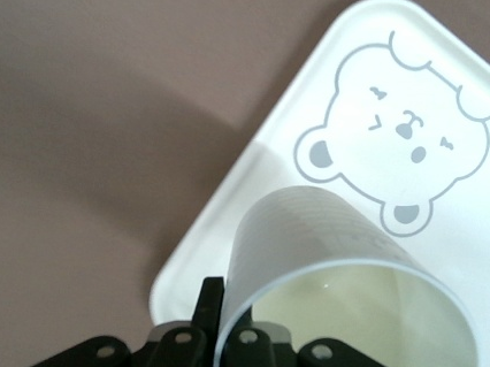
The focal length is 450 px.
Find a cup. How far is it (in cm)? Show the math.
Position in the image: (311, 231)
Endpoints: (224, 299), (456, 298)
Size in the image = √((456 - 224)² + (299 - 298)²) = 232 px
Actual size ≈ 7.0 cm
Depth = focal length · actual size / size in the image = 450 · 7.0 / 232 = 13.6 cm
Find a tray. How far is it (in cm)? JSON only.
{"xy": [395, 120], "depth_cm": 24.1}
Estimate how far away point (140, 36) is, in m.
0.222
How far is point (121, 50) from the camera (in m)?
0.222
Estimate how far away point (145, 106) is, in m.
0.229
